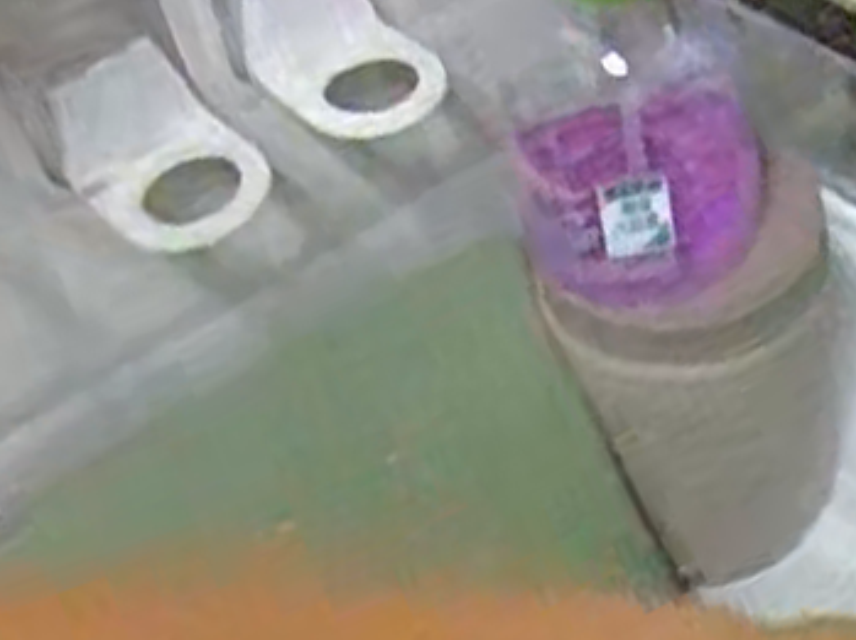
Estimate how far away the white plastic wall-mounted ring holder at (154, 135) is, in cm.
58.8
